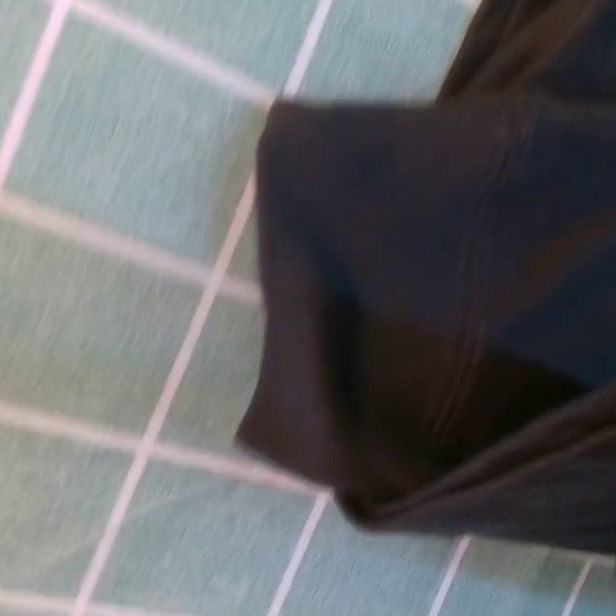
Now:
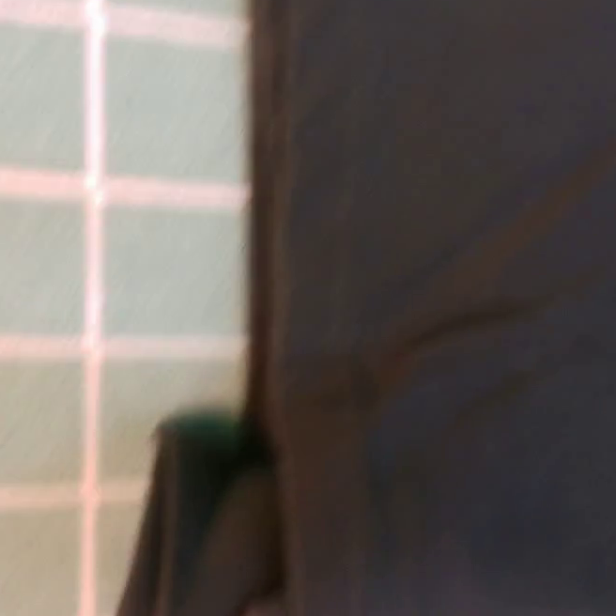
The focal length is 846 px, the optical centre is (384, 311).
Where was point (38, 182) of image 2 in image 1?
out of view
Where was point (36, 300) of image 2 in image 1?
out of view
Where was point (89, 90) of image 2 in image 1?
out of view
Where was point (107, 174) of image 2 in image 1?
out of view
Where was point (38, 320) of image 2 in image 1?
out of view
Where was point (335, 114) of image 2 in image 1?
out of view
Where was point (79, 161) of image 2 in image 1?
out of view
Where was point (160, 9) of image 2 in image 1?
out of view
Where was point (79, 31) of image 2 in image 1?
out of view
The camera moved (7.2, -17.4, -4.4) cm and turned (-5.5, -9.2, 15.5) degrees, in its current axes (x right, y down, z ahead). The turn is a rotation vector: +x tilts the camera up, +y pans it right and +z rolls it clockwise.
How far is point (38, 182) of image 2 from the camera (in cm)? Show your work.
Same point in image 1: out of view, so can't triangulate
Depth by eye ≈ 18.8 cm
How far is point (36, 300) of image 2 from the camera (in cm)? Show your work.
Same point in image 1: out of view, so can't triangulate
Depth by eye ≈ 19.4 cm
